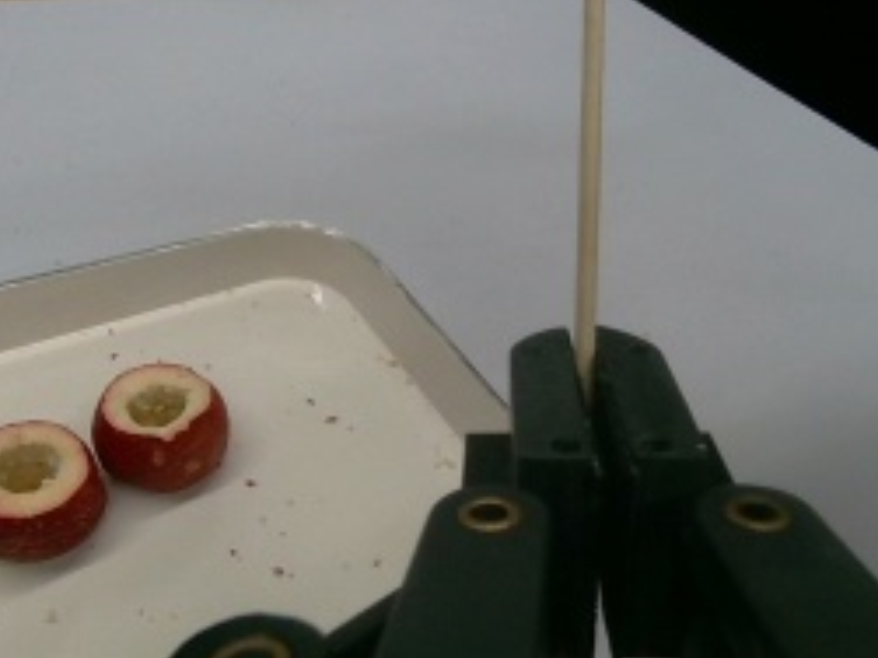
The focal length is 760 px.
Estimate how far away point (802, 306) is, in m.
0.302
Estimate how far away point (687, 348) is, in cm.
27.0
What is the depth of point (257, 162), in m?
0.300
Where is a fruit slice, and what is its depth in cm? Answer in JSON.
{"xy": [22, 484], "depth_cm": 16.5}
